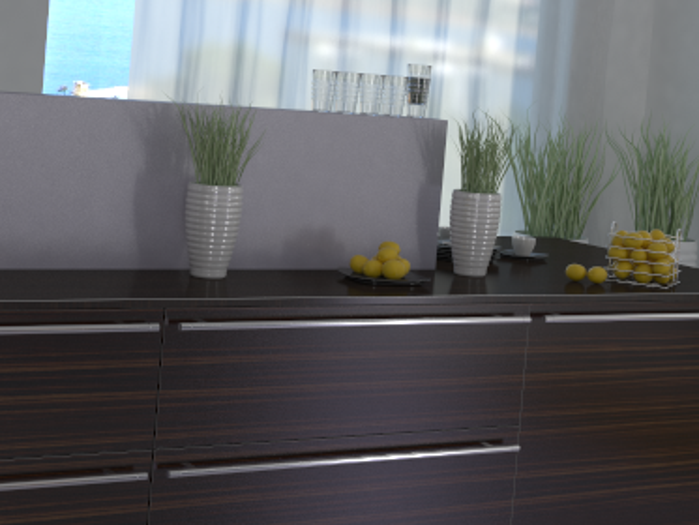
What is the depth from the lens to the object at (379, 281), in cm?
461.3
